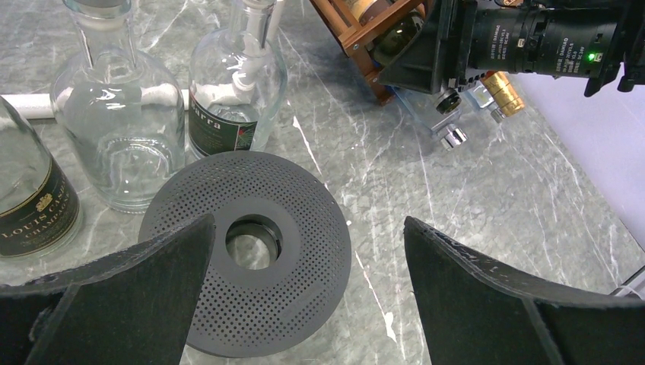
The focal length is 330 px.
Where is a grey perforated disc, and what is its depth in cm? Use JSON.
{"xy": [265, 307], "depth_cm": 28.8}
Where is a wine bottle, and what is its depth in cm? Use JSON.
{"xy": [41, 214], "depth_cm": 25.0}
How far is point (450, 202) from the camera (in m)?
0.515
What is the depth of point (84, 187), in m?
0.341
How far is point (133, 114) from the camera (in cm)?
24.3
